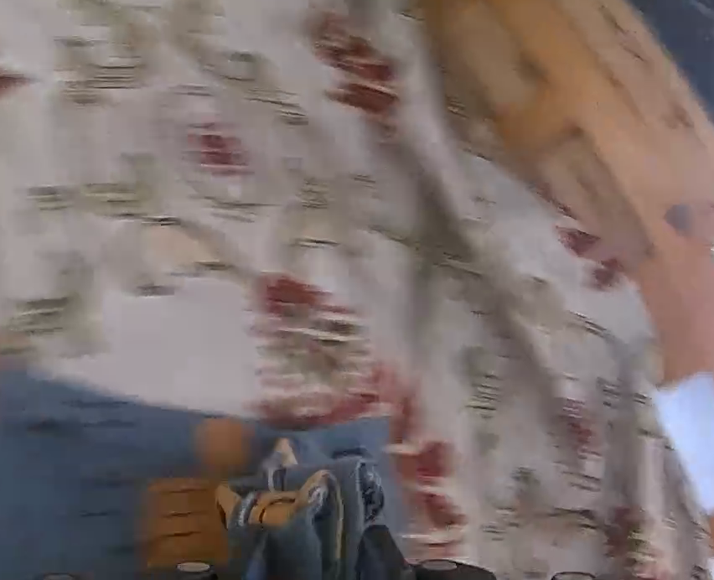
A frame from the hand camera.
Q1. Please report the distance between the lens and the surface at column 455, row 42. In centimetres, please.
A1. It's about 62.7 centimetres away.

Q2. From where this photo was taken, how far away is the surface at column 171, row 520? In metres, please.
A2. The surface at column 171, row 520 sits about 0.195 metres away.

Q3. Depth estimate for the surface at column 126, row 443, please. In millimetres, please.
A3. It's roughly 196 millimetres from the lens.

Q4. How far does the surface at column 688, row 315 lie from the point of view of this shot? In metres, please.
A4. It's 0.527 metres away.

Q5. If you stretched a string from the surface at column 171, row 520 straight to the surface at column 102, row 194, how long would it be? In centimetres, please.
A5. approx 14.5 centimetres

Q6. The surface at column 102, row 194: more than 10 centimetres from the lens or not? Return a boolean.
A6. True

